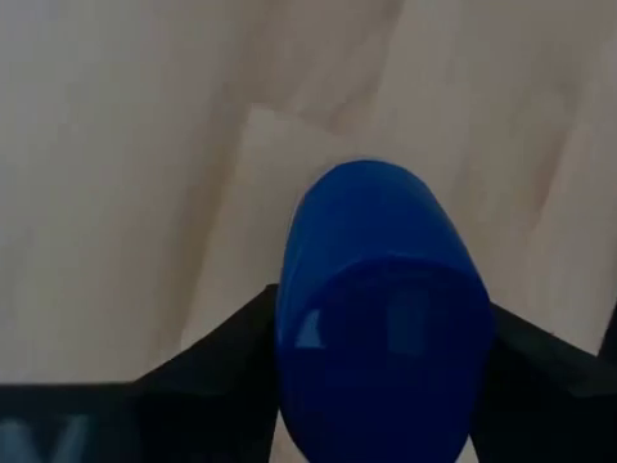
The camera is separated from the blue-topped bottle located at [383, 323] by 7.5 cm.
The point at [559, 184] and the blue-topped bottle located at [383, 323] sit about 16.7 cm from each other.
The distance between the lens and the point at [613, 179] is 20.0 cm.
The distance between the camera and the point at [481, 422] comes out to 7.8 cm.
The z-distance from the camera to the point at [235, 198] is 17.2 cm.
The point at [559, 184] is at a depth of 19.5 cm.
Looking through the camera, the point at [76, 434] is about 3.6 cm away.
